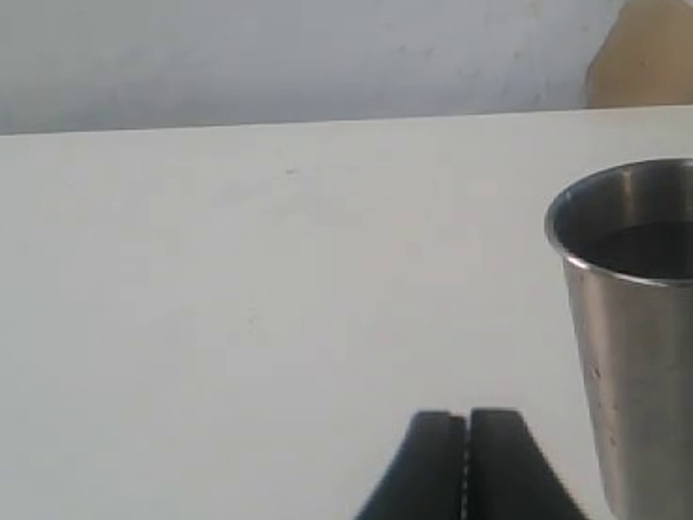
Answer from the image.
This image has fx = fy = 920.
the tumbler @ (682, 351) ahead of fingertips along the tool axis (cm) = 16
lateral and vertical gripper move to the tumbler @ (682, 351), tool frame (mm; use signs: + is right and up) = (72, -71)
